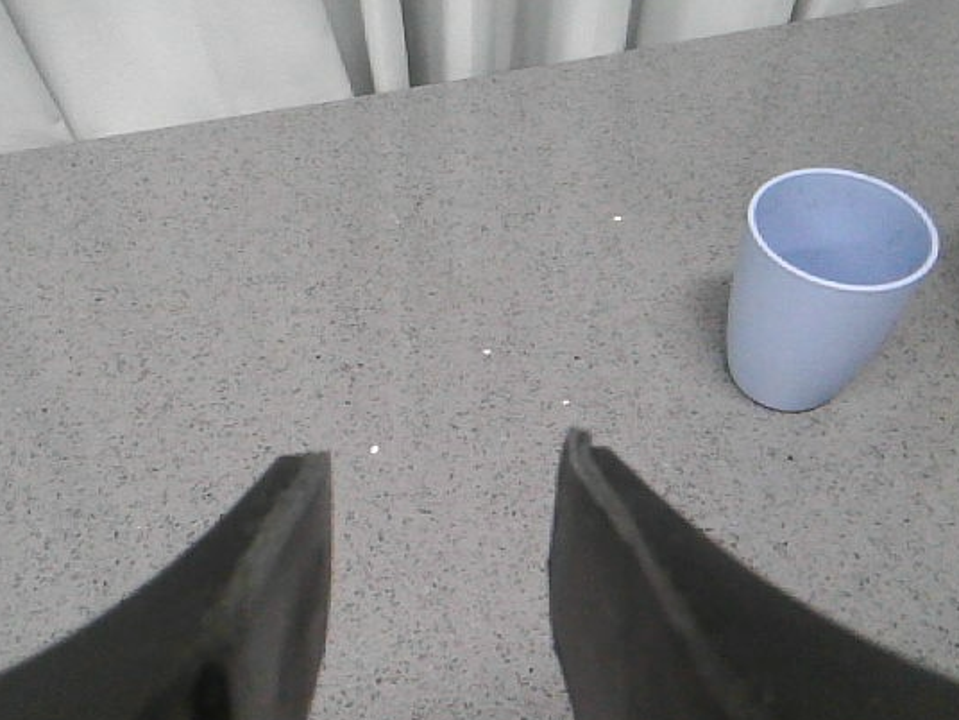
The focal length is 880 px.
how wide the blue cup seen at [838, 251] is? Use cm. 7.6 cm
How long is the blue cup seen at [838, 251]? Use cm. 11.7 cm
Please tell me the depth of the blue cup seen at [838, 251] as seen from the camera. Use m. 0.431 m
